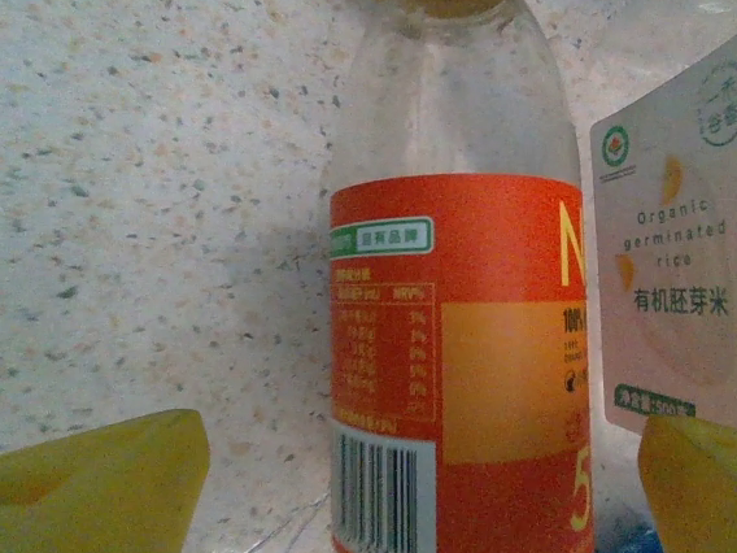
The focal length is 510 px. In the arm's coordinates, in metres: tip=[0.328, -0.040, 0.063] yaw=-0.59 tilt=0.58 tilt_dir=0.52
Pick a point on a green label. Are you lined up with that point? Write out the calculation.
Green label: pixel (391, 236)
Going straight down, the gripper lands at: (422, 438)
Error right in the picture ≈ -0.005 m
Error up in the picture ≈ 0.038 m
Picture right, in the arm's axes = (cos(yaw), sin(yaw)) = (cos(-0.59), sin(-0.59)) = (0.831, -0.556)
Picture up, in the arm's axes = (-sin(yaw), cos(yaw)) = (0.556, 0.831)
Move = error right · picture right + error up · picture up = -0.005 · (0.831, -0.556) + 0.038 · (0.556, 0.831) = (0.017, 0.034) m
Goal = tip + move = (0.328, -0.040) + (0.017, 0.034) = (0.345, -0.006) m
Length of the move = √(0.017² + 0.034²) = 0.038 m
Lined up (within 0.02 m)? 0.038 ≥ 0.02, so no
